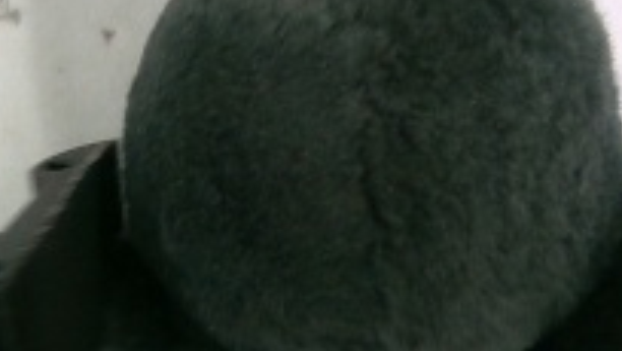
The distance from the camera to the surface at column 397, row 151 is 56 millimetres.
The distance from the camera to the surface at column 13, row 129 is 114 millimetres.
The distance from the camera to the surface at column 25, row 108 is 114 millimetres.
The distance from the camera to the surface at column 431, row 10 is 58 millimetres.
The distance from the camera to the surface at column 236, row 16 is 62 millimetres.
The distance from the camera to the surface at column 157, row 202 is 67 millimetres.
